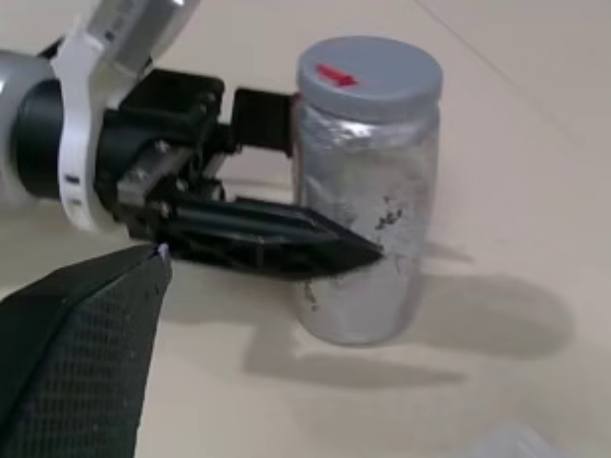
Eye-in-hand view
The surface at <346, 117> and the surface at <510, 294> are 132 mm apart.
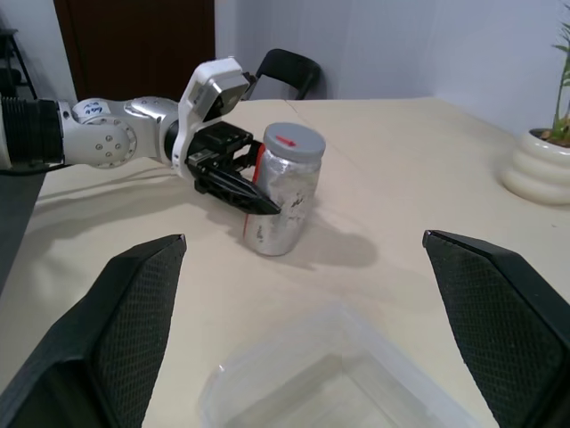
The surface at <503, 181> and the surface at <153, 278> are 554 mm apart.
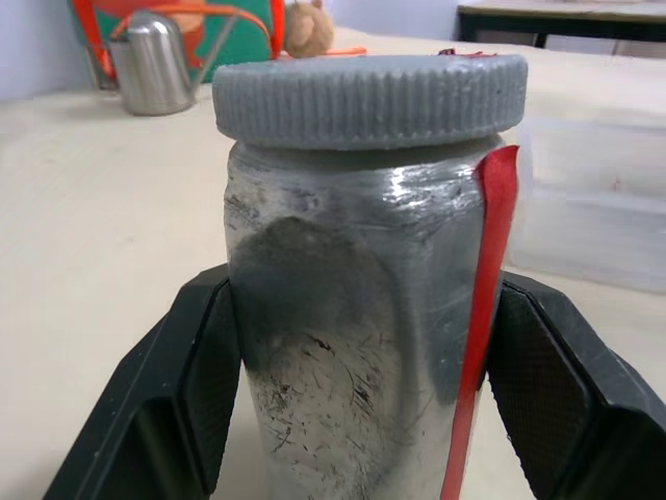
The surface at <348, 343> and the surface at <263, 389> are 28 mm apart.
